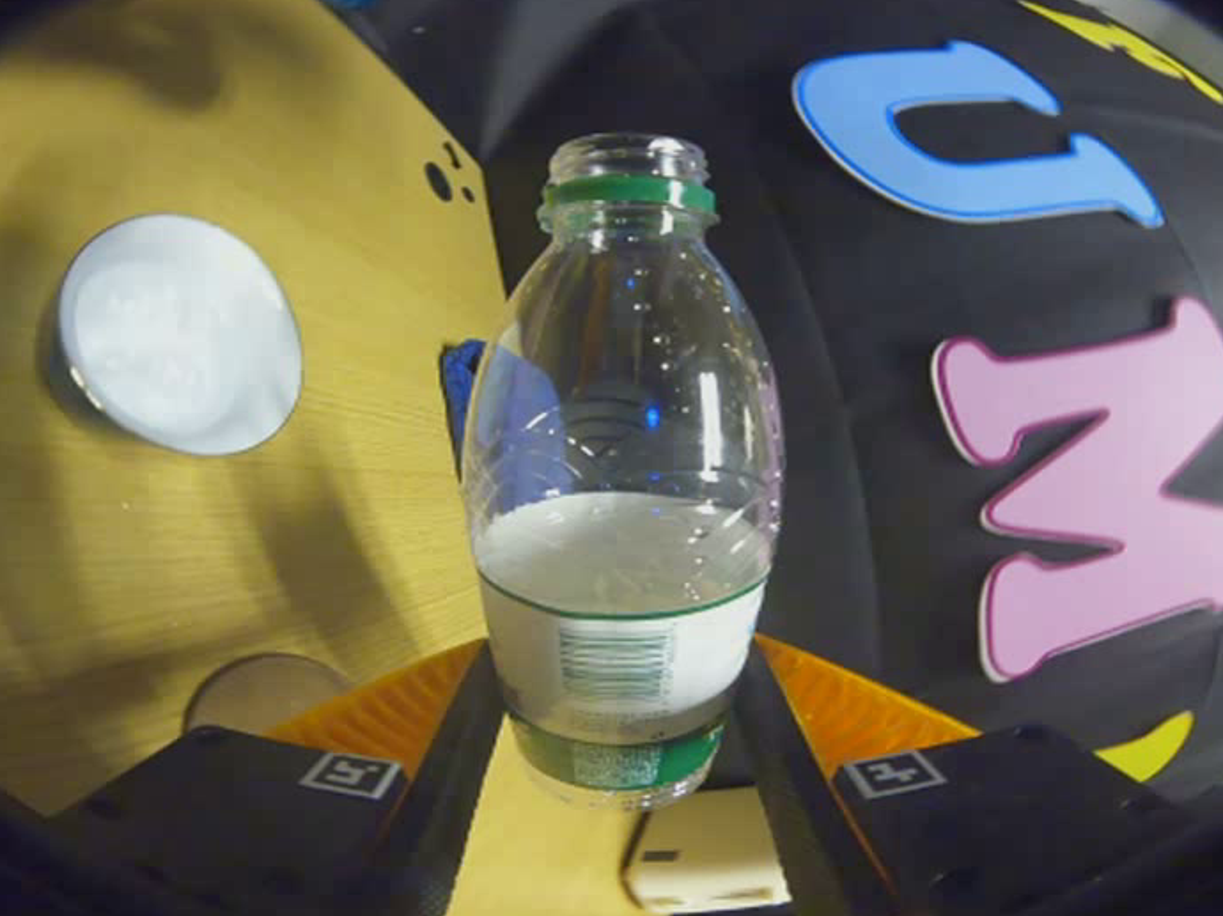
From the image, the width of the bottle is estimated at 2.3 in.
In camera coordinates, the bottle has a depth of 3.8 in.
